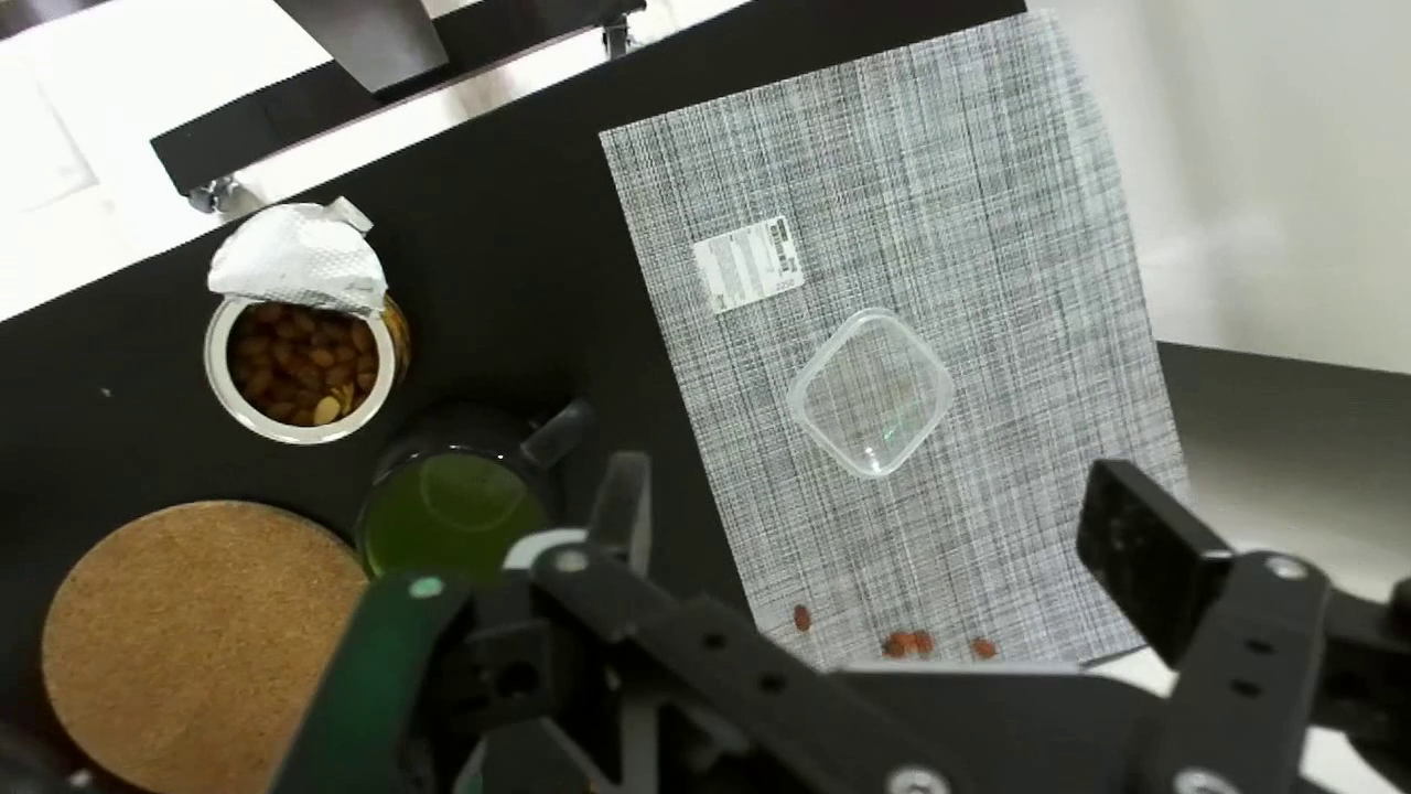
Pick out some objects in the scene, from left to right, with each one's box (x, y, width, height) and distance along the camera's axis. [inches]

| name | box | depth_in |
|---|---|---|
| round cork trivet | [42, 502, 324, 292] | 18.0 |
| can of almonds | [204, 297, 206, 147] | 16.6 |
| black mug | [355, 399, 237, 184] | 14.9 |
| grey woven placemat | [602, 13, 583, 653] | 20.9 |
| white paper label | [692, 216, 113, 98] | 19.9 |
| clear plastic container | [787, 308, 168, 170] | 21.2 |

